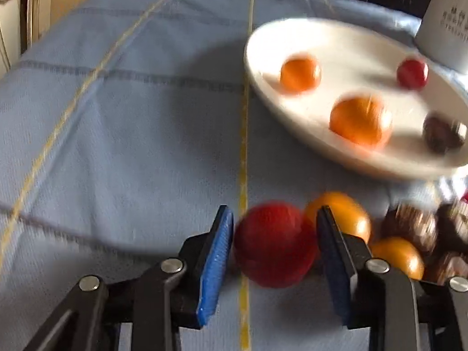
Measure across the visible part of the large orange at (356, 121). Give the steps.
Physical span ≈ 4.5 cm
Edge pixels: (329, 121), (392, 121)
Apparent span = 392 − 329 = 63 px
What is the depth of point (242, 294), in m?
0.130
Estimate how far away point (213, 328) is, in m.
0.114
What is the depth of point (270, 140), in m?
0.213
